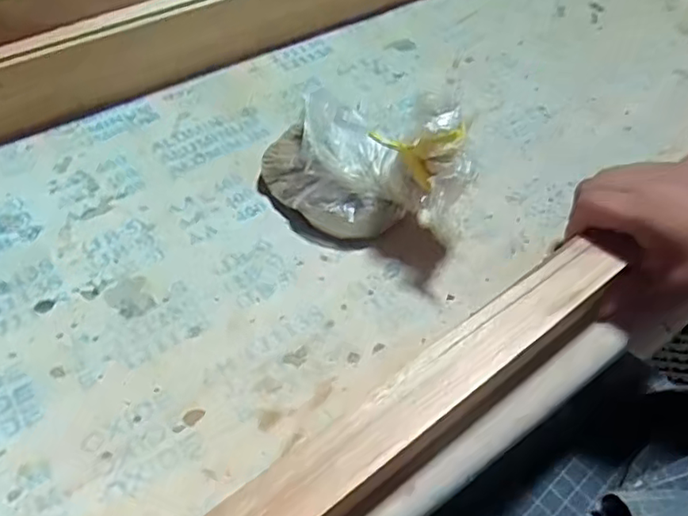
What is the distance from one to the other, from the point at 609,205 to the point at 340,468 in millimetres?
235

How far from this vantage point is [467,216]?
0.462 metres

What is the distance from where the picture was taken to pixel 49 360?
391 mm

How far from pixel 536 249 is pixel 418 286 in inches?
3.73

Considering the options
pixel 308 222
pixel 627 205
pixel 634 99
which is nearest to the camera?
pixel 627 205

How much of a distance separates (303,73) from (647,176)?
330 mm

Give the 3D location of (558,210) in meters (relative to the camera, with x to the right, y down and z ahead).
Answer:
(0.168, -0.038, 0.477)

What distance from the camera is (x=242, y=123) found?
54.1 centimetres

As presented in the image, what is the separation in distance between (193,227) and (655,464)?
0.397 metres

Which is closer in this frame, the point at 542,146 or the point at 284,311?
the point at 284,311

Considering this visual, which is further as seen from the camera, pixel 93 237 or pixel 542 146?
pixel 542 146

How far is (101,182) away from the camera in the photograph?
19.37 inches

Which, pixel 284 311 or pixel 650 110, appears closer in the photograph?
pixel 284 311

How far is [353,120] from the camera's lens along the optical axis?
0.479 metres

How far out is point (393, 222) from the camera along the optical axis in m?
0.474

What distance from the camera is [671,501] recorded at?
41.3cm

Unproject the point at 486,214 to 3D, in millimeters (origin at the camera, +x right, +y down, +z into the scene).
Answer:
(110, -34, 473)

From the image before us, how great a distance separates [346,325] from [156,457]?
142mm

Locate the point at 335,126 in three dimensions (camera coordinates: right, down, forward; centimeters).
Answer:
(-0.6, -9.9, 45.8)

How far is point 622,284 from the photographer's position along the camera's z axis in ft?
1.281

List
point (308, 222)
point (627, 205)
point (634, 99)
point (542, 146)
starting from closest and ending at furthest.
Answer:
point (627, 205), point (308, 222), point (542, 146), point (634, 99)

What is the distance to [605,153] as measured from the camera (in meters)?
0.526

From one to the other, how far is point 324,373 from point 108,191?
23.9 centimetres
